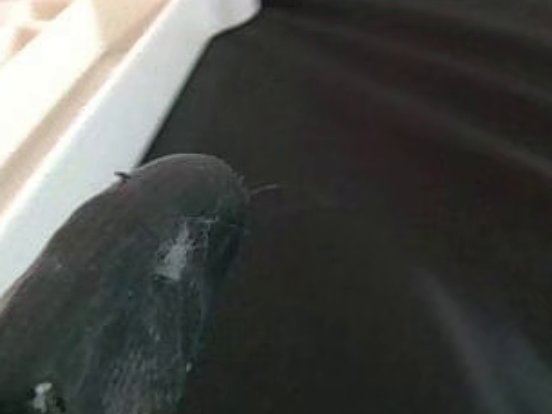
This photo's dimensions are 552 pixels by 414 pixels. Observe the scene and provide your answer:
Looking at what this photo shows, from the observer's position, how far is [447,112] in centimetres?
30.5

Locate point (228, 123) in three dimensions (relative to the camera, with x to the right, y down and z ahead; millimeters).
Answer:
(-21, -38, 335)

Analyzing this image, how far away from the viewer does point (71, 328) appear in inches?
2.66

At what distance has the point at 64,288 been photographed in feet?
0.23

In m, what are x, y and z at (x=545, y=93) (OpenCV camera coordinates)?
(0.117, -0.049, 0.300)

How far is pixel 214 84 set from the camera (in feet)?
1.22

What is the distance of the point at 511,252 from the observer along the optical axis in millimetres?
225

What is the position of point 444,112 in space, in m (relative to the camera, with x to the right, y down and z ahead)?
(0.072, -0.040, 0.305)

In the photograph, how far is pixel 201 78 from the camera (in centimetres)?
37.8

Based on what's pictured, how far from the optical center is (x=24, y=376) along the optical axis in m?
0.06

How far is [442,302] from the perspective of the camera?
0.21m

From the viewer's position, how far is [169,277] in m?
0.08

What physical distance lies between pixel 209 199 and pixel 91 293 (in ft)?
0.07
